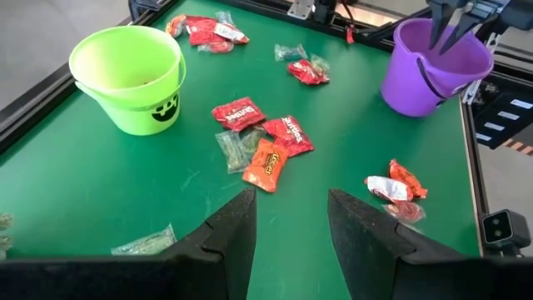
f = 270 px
If the camera stays put, does the pale greenish crinkly-wrapped sweet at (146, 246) need to go right or left to end up horizontally centred?
Right.
Horizontally in the photo, is the path from the orange candy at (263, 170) to the pale greenish crinkly-wrapped sweet to the right or to the left?
Left.
Is the claw hovering to the left of the red candy packet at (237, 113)? Yes or no?
No.
